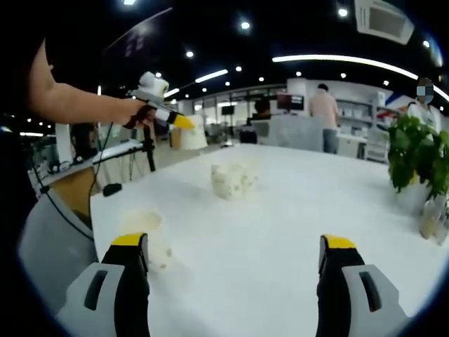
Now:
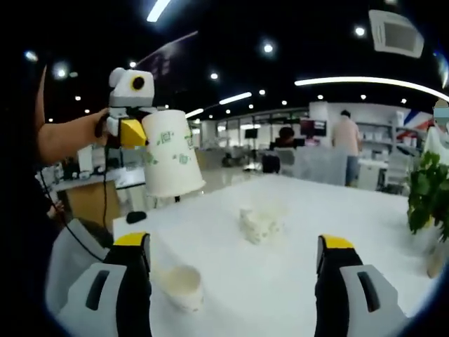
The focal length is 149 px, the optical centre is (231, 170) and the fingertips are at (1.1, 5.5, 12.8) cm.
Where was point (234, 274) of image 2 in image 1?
[206, 230]
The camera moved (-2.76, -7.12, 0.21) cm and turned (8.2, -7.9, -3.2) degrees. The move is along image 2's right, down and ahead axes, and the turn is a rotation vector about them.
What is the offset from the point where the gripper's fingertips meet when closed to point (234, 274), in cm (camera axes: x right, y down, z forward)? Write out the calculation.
In image 1: (206, 230)
Lens distortion: too large to triangulate
Depth ≈ 28.4 cm
Right of the camera ≈ 0.8 cm
Down from the camera ≈ 24.2 cm
From the fingertips = (right, down, depth) − fingertips = (0.8, 24.2, 28.4) − (1.1, 5.5, 12.8) = (-0.3, 18.7, 15.6) cm
Would closing now pinch that exact spot? no
